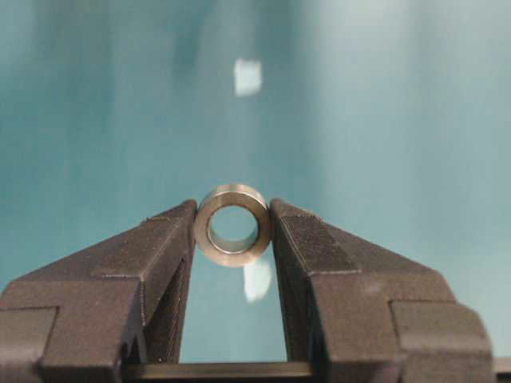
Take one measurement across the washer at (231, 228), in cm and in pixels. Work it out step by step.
Physical size ~ 2.6 cm
Edges: (231, 184), (231, 266)
Size in the image = 266 - 184 = 82 px
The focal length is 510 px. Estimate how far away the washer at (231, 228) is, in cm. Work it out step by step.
Depth = focal length * physical size / size in the image = 510 * 2.6 / 82 = 16.2 cm
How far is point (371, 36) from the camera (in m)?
0.229
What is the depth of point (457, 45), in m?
0.228
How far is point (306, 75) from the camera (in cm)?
22.8
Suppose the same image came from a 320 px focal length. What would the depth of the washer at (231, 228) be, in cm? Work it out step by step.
Depth = focal length * physical size / size in the image = 320 * 2.6 / 82 = 10.1 cm
